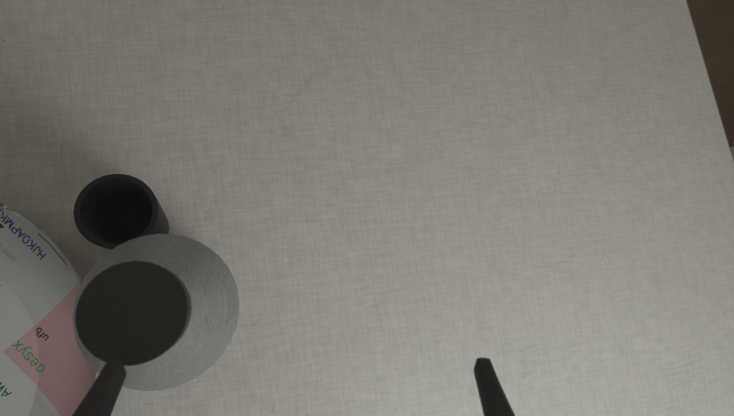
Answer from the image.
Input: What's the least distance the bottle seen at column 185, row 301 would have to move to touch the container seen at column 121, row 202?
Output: 0.9 centimetres
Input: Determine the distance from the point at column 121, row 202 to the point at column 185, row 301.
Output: 17.1 centimetres
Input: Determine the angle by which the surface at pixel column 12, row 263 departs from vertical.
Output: 69°
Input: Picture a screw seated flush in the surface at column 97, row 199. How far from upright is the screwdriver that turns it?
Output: 88°
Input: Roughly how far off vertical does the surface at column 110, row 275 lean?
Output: 90°
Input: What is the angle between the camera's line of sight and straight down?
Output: 19°
